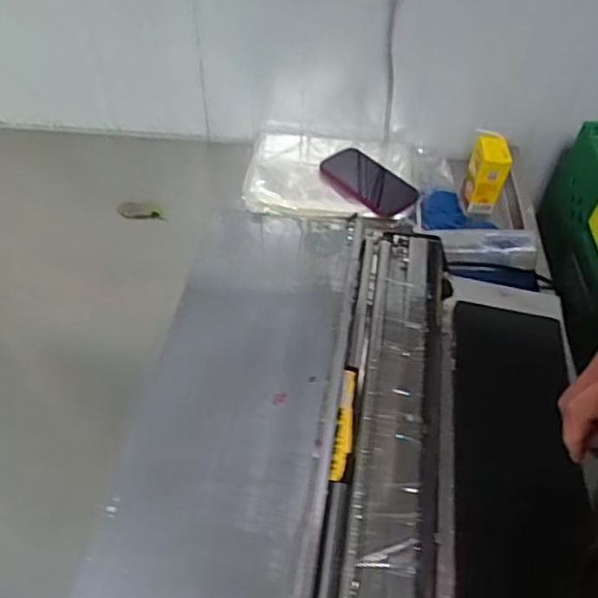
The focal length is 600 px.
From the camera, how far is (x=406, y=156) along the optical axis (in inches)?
40.05

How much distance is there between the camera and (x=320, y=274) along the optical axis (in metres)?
0.662

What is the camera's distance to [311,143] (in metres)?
1.024

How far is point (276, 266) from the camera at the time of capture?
0.654 metres

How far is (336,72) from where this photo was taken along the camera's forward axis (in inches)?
39.85

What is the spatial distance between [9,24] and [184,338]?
72.4 cm

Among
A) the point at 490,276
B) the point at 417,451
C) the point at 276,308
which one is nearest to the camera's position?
the point at 417,451

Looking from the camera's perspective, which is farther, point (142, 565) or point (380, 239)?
point (380, 239)

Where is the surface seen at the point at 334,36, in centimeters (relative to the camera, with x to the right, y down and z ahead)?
(5.5, -41.4, 94.3)

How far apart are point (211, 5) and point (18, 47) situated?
364mm

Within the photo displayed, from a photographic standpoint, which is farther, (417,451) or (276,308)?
(276,308)

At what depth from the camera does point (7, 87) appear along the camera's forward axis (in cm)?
106.6

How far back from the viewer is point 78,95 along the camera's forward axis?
109.1 centimetres

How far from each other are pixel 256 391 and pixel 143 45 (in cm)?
70.9

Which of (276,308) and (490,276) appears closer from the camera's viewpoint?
(276,308)

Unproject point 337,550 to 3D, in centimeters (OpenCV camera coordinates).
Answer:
(3.1, 19.9, 47.3)

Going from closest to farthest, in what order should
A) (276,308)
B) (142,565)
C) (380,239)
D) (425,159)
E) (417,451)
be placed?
(142,565)
(417,451)
(276,308)
(380,239)
(425,159)

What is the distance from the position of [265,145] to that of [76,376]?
0.577m

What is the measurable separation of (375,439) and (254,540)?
138mm

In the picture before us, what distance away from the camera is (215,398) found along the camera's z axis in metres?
0.560

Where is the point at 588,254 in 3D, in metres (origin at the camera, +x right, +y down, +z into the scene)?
(0.429, -0.066, 0.887)

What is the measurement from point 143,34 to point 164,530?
81.5 cm

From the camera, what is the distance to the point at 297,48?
38.30 inches
